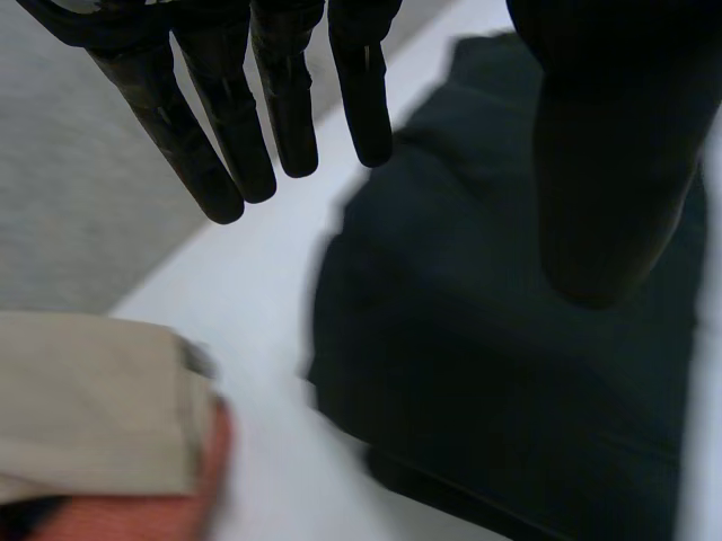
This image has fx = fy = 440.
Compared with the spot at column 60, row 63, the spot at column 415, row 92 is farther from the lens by 6.0 inches.
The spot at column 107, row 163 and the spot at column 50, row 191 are 3.1 inches apart.
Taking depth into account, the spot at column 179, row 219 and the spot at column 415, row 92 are 16.3 inches apart.
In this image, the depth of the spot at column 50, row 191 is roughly 22.6 inches.
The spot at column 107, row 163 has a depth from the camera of 23.7 inches.
